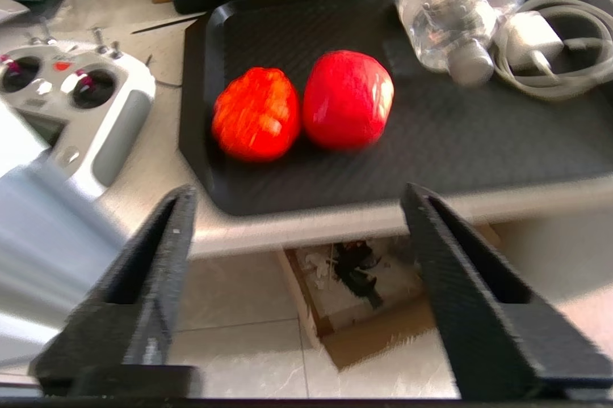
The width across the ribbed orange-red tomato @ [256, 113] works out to 0.082 m.
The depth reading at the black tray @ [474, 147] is 0.348 m.
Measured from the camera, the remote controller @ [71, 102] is 0.379 m away.
